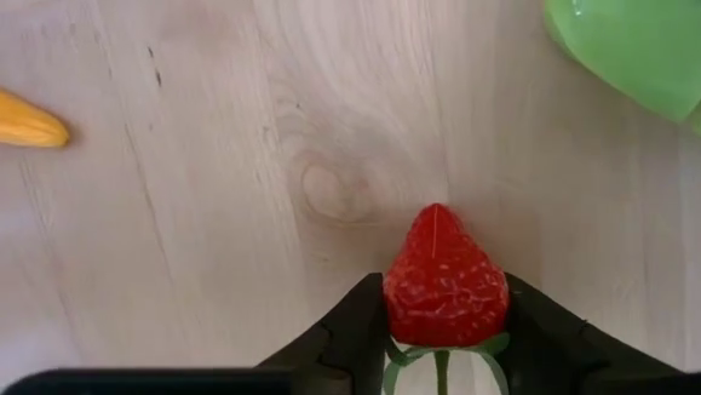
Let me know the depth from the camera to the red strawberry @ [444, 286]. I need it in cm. 7.7cm
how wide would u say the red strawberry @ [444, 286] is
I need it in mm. 24mm
